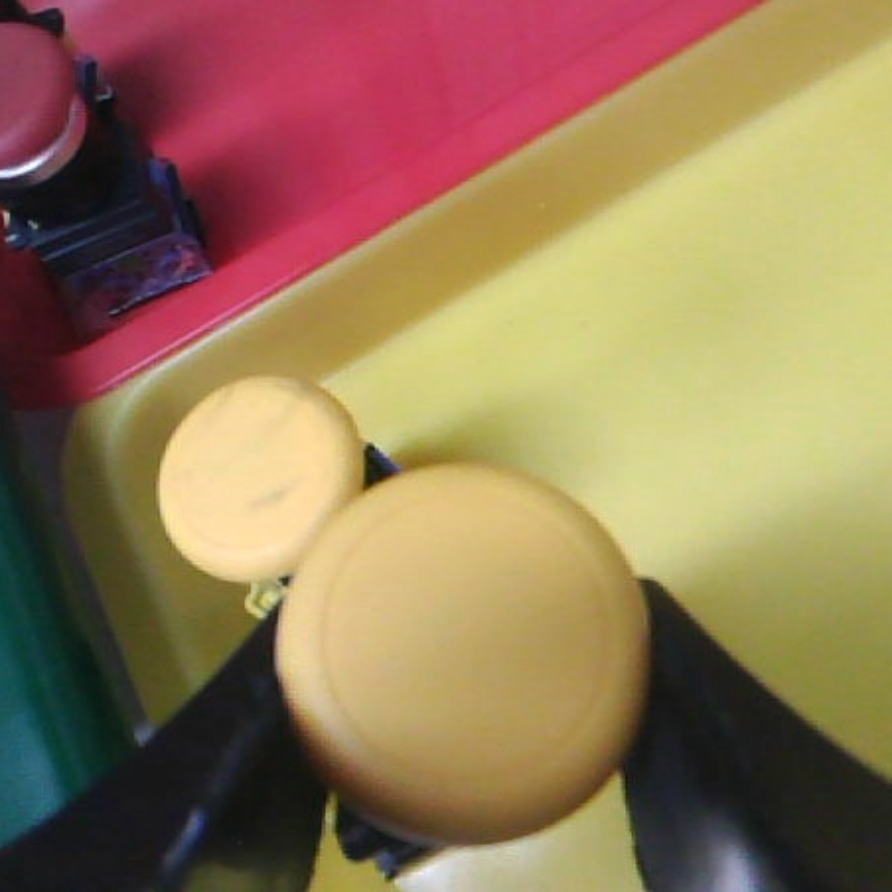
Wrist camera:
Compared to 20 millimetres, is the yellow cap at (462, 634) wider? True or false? True
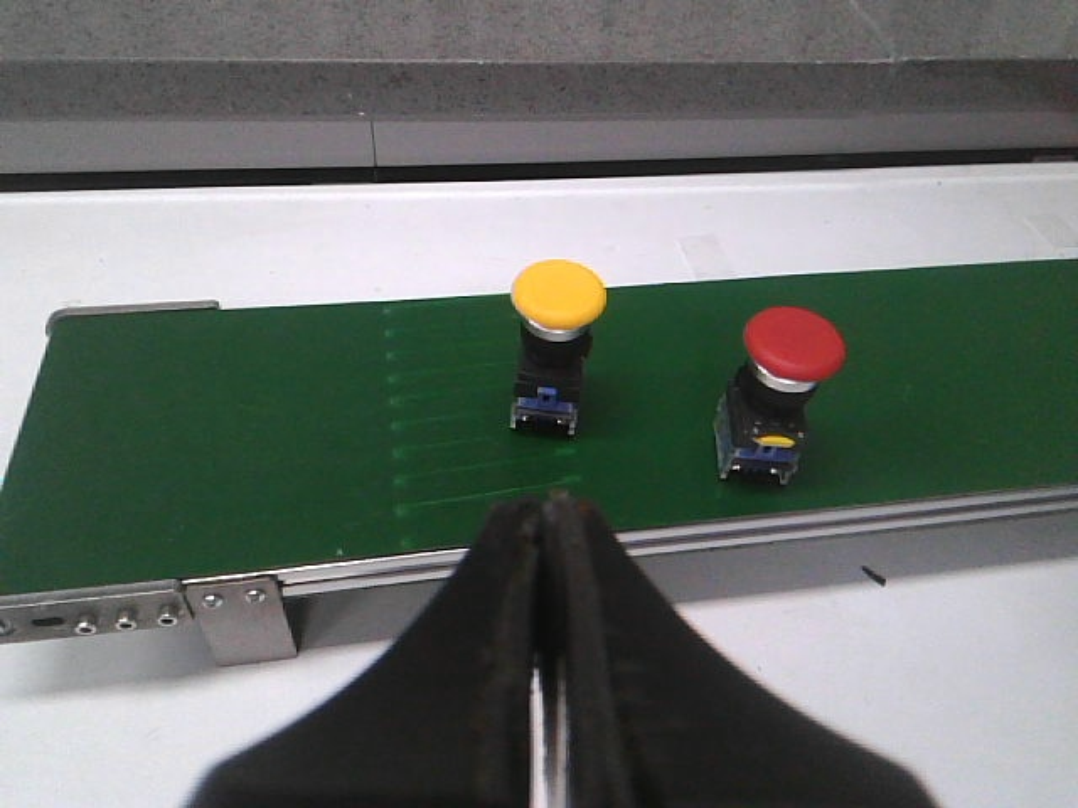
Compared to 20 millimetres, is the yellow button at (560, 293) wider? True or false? True
